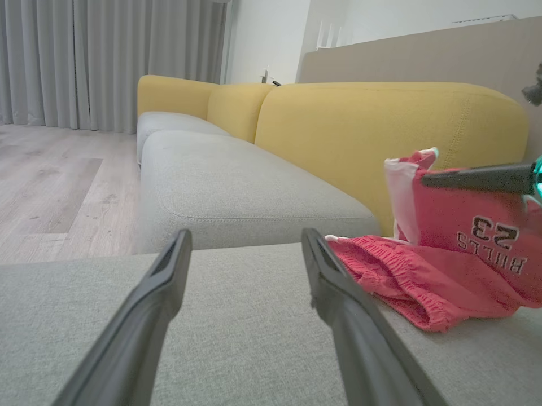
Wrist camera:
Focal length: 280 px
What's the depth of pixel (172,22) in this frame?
2.97 m
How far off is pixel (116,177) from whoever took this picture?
1.61 m
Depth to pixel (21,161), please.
1.58 m
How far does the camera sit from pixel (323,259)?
0.09 m
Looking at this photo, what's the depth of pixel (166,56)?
3.05 m
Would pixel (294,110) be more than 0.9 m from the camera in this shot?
yes
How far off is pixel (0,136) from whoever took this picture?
2.05 m
